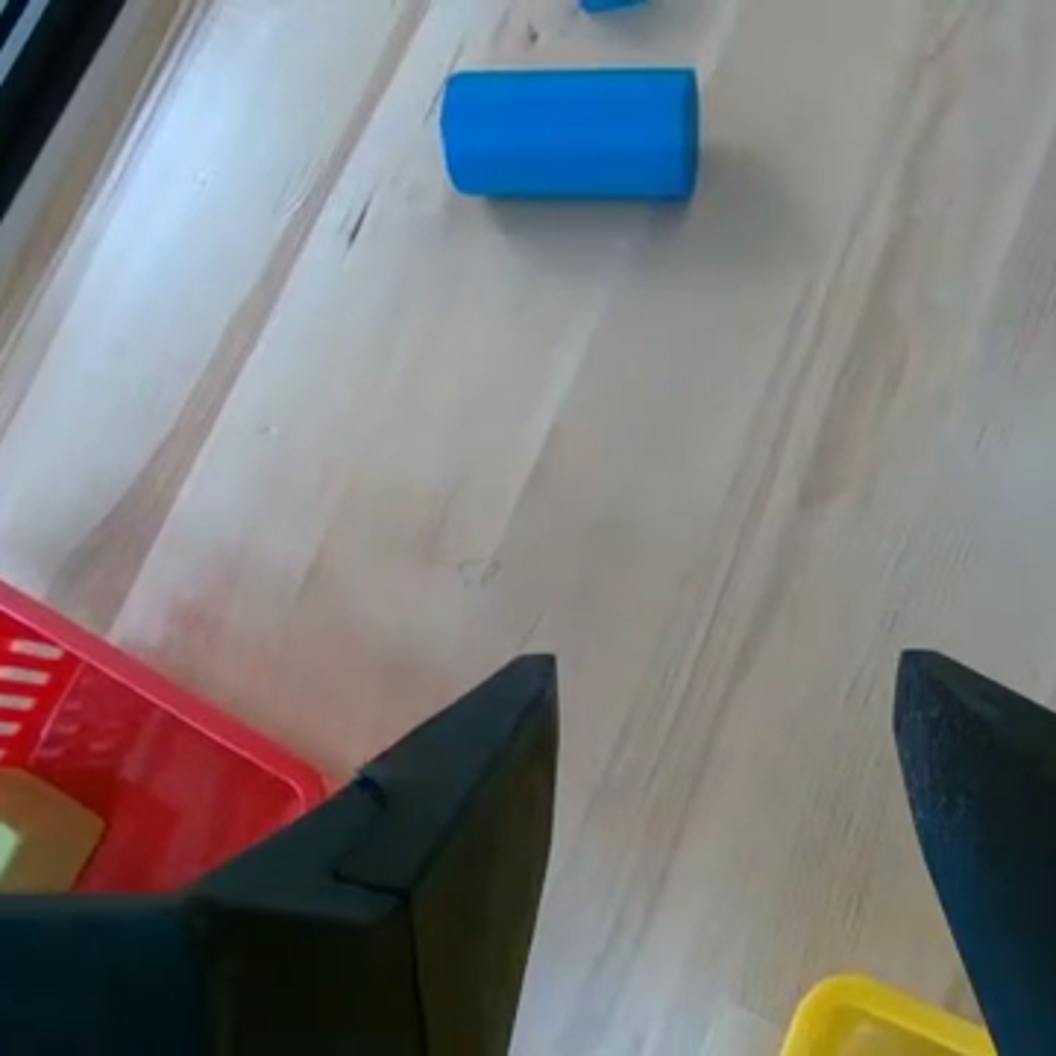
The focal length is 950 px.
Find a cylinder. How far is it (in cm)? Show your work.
Position in the image: (558, 133)
Edges: (441, 133), (696, 133)
Apparent size = 696 - 441 = 255 px
Actual size ≈ 6.4 cm
Distance = focal length * actual size / apparent size = 950 * 6.4 / 255 = 23.8 cm
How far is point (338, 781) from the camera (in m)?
0.233
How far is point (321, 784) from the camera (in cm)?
17.6
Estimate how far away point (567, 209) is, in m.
0.257
